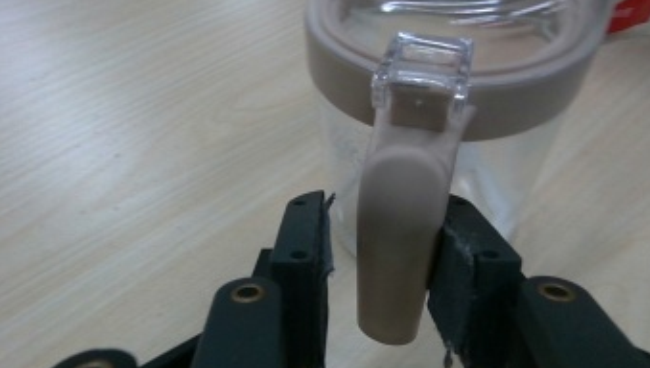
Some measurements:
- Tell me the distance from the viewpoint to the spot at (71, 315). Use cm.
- approximately 16.0 centimetres
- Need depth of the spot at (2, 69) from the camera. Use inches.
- approximately 10.9 inches
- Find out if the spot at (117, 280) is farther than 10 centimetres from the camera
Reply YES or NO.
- YES
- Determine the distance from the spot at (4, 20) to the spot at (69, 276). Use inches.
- approximately 10.2 inches
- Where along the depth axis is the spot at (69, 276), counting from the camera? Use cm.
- approximately 17.1 centimetres
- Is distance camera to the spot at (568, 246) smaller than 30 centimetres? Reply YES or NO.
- YES
